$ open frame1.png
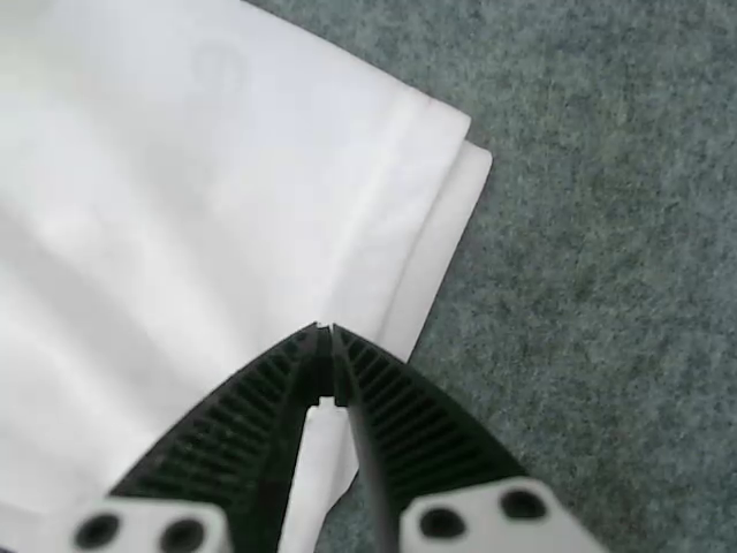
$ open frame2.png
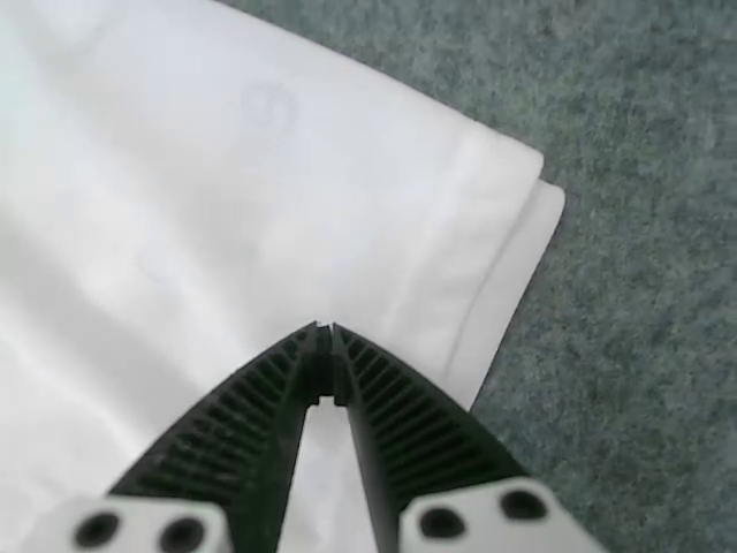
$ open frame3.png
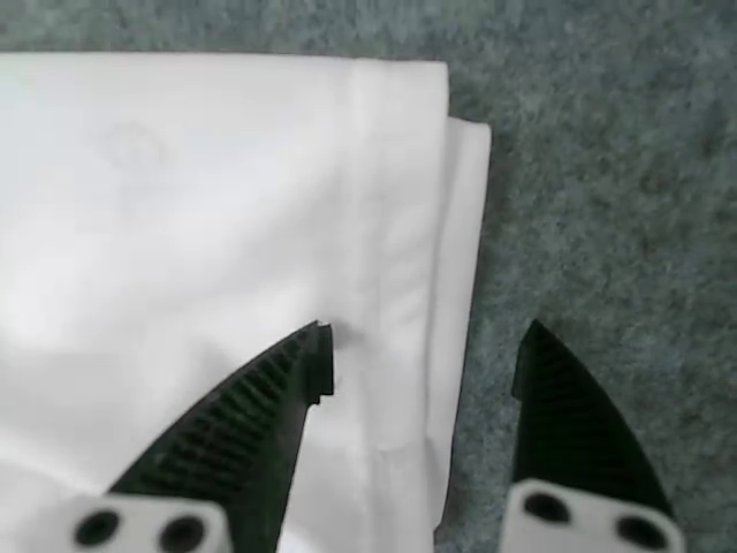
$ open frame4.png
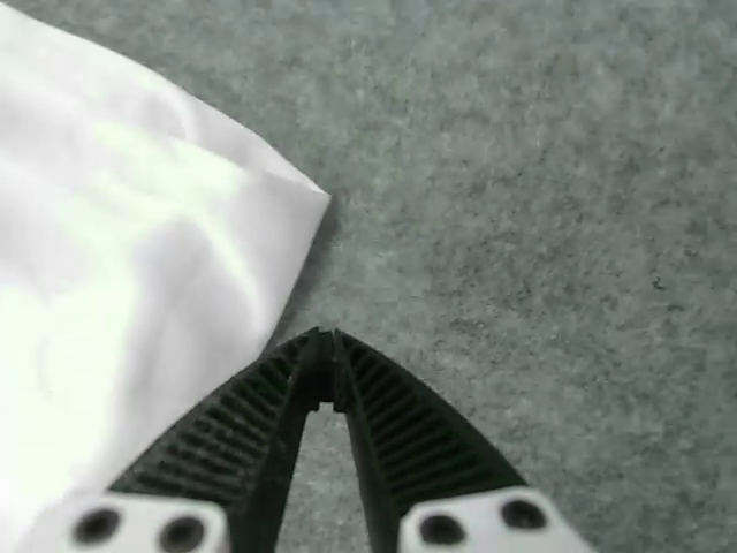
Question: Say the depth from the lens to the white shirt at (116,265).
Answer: The z-distance from the camera to the white shirt at (116,265) is 6.3 inches.

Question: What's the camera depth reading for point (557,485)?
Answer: Point (557,485) appears at a camera distance of 6.6 inches.

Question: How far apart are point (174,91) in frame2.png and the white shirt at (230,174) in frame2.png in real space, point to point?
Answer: The estimated distance from the white shirt at (230,174) in frame2.png to point (174,91) in frame2.png is 0.9 inches.

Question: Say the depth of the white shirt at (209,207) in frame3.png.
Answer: The depth at the white shirt at (209,207) in frame3.png is 4.6 inches.

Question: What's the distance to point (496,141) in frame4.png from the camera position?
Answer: The range from the camera to point (496,141) in frame4.png is 5.9 inches.

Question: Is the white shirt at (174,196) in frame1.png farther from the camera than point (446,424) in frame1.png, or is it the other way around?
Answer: Comparing point (446,424) in frame1.png and the white shirt at (174,196) in frame1.png, the more distant object is the white shirt at (174,196) in frame1.png.

